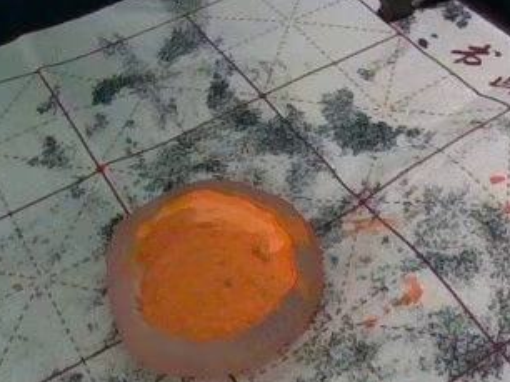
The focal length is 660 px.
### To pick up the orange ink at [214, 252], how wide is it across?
6.8cm

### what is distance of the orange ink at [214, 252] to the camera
29.4cm

